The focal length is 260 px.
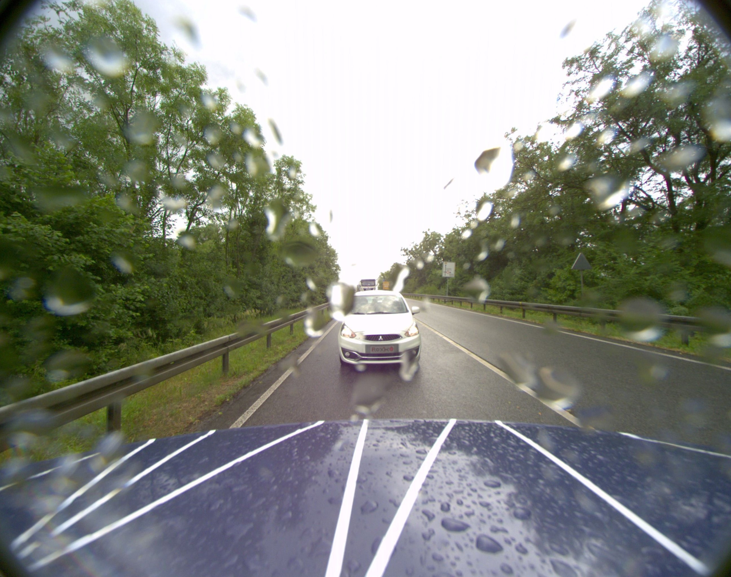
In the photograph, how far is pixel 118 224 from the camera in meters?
5.97

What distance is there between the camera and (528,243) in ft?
65.5

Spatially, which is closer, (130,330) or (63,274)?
(63,274)

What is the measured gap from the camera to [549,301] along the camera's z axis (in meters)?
13.9

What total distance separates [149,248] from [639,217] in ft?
66.5

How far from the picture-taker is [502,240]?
20128mm

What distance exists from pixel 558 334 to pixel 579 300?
16.0ft

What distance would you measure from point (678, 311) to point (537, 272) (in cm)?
951

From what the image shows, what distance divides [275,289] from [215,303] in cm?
581

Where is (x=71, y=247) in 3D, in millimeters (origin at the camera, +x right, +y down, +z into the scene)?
(-5633, -831, 4895)

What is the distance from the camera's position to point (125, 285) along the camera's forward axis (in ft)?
21.9

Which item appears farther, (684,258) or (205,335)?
(684,258)

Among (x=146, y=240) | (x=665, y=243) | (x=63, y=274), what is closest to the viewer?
(x=63, y=274)

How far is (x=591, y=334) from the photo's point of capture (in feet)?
26.1

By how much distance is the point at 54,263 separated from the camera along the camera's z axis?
463 centimetres

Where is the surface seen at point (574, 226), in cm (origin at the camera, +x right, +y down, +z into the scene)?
(1274, -396, 1580)

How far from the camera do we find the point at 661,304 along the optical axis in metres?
8.00

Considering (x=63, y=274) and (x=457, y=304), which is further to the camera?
(x=457, y=304)

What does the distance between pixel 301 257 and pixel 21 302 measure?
22.3 m

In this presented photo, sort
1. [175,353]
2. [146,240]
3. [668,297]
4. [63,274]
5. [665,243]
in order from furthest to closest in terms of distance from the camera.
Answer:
[665,243] → [668,297] → [146,240] → [175,353] → [63,274]

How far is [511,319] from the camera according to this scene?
39.4ft

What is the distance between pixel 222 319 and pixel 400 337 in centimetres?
834

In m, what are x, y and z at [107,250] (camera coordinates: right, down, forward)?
(-5.70, -0.89, 5.65)
